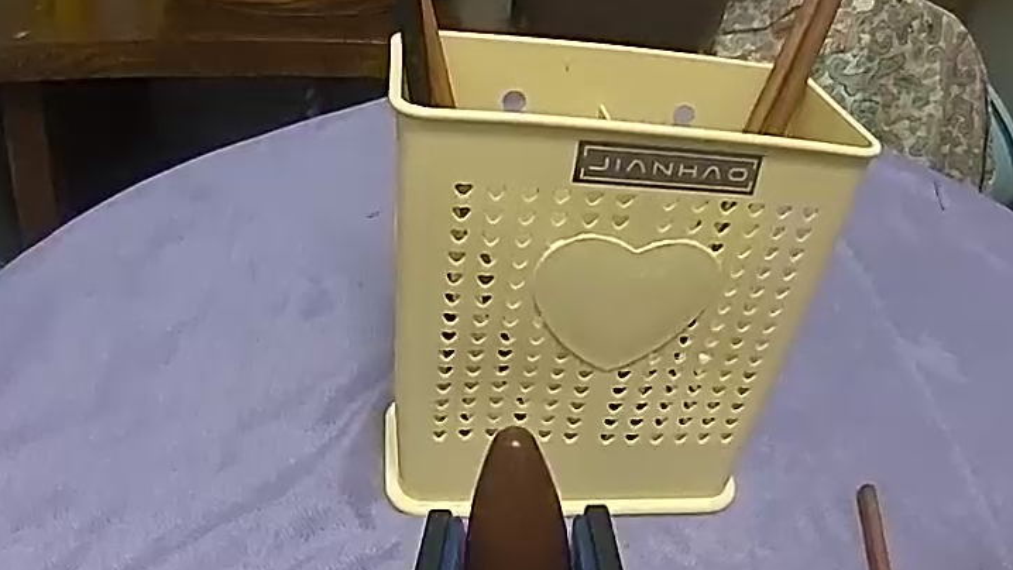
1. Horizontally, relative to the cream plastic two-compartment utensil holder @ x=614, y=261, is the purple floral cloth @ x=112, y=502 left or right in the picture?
Left.
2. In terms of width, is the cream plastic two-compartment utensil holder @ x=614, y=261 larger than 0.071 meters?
Yes.
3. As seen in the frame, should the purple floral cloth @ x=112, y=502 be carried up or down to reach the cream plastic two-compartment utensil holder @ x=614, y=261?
Up.
